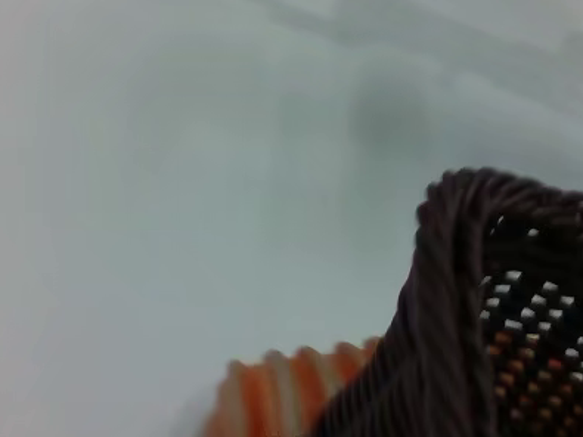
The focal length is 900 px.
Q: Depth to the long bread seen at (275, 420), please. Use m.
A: Roughly 0.346 m.
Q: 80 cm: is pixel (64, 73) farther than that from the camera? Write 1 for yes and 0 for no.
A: 0
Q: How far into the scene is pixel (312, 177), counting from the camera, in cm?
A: Its depth is about 50.4 cm.
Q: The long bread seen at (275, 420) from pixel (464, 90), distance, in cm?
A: It comes to 31.2 cm.
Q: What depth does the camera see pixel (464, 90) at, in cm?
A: About 58.7 cm.
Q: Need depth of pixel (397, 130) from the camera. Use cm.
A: Around 54.7 cm.
